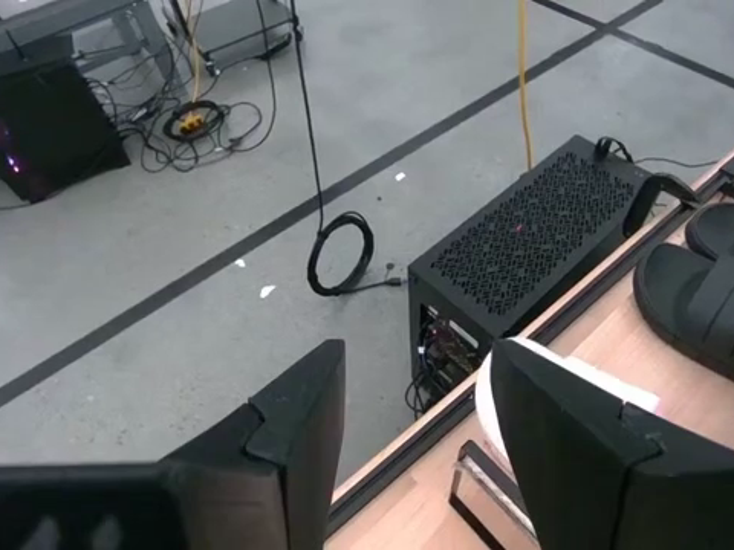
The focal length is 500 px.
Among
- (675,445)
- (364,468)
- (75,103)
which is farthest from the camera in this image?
(75,103)

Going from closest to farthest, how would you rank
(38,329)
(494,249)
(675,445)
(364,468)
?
1. (675,445)
2. (364,468)
3. (494,249)
4. (38,329)

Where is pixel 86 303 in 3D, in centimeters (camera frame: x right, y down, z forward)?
(-100.5, 10.2, 178.4)

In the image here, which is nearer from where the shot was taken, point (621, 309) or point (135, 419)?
point (621, 309)

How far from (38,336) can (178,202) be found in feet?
2.321

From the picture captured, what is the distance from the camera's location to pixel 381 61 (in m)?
2.536

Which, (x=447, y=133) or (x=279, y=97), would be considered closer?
(x=447, y=133)

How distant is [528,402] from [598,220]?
1.070 meters

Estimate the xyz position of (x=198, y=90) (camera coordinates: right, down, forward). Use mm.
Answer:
(-837, -914, 2470)

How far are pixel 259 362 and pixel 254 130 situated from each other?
1.192 meters

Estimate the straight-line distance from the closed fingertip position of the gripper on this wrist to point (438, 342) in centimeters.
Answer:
103.5

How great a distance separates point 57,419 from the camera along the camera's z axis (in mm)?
1523

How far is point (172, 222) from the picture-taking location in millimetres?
1987

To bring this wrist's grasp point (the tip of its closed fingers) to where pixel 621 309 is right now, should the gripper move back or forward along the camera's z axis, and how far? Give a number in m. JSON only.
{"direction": "forward", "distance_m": 0.344}

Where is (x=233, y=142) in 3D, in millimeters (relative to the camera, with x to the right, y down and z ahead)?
(-602, -596, 2247)

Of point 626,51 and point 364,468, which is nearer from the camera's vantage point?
point 364,468

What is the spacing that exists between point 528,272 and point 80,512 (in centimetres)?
100.5

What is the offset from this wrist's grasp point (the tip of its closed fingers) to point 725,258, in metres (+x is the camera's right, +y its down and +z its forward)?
(0.304, -0.034, 0.316)

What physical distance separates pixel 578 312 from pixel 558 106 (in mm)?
2002

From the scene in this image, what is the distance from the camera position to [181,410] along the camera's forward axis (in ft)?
4.933

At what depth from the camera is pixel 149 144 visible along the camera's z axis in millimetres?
2290

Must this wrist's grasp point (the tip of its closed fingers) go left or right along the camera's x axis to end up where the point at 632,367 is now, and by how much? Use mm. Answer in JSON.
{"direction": "right", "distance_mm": 217}

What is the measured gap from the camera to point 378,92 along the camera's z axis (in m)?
2.379

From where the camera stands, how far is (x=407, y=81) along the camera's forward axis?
2.410 meters

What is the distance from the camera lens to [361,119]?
2.265 m

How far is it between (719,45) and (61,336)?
318.2cm

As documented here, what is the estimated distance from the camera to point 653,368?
16.42 inches
